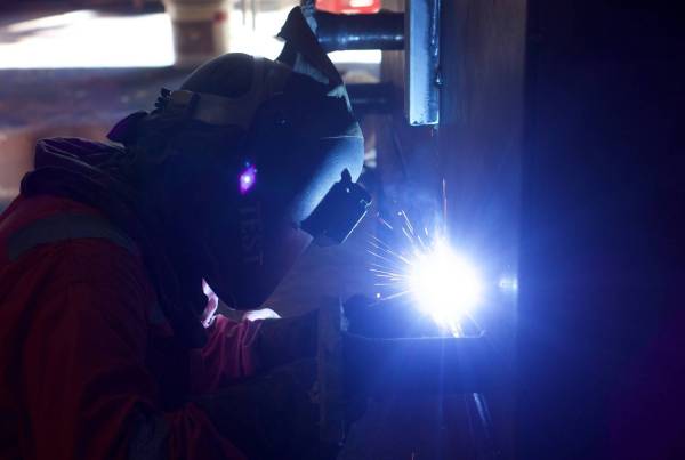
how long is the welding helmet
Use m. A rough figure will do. 0.3m.
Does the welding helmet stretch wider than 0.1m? Yep.
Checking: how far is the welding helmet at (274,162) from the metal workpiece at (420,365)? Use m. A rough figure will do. 0.3m.
